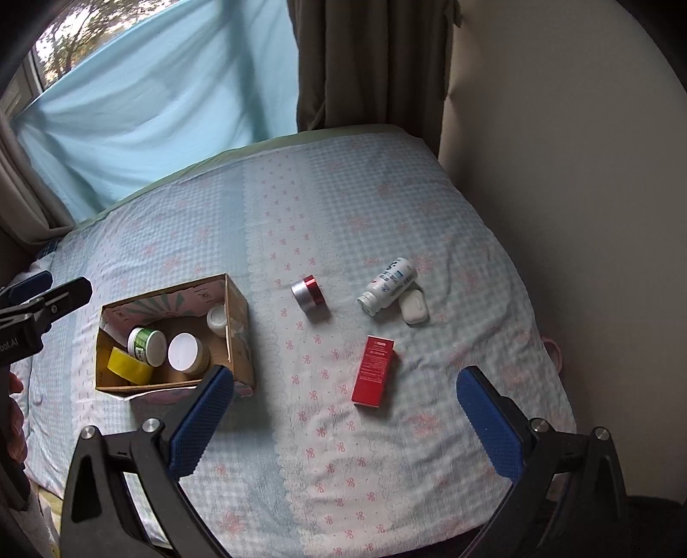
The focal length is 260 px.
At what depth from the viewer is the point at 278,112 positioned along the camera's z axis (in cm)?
81.1

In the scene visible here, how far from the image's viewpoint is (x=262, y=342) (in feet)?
1.434

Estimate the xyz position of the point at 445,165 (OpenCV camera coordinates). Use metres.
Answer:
(0.372, -0.473, 0.838)

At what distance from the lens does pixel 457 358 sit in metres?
0.393

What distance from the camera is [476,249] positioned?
19.29 inches

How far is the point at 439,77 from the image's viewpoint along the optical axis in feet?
1.839

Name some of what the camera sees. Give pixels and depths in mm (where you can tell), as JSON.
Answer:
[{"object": "small white case", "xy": [414, 307], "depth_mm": 430}, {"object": "small white jar", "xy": [217, 320], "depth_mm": 404}, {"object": "cardboard box", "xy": [238, 309], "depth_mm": 406}, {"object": "green-labelled jar", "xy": [147, 344], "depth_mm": 364}, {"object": "yellow tape roll", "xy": [128, 366], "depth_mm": 328}, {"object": "beige wall", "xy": [580, 172]}]

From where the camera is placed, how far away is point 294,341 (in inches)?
17.16

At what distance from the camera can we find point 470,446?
1.062 feet

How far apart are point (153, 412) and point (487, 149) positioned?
3.391 ft

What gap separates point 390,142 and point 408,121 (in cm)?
22.2

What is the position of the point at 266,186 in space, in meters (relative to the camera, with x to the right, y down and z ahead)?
(-0.194, -0.268, 0.600)

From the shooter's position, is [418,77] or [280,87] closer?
[418,77]

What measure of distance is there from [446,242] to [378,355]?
0.897 ft

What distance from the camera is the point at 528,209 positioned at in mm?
515

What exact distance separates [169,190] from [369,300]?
0.694 meters

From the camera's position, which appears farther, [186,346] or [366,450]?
[186,346]

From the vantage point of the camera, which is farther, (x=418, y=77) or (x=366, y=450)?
(x=418, y=77)
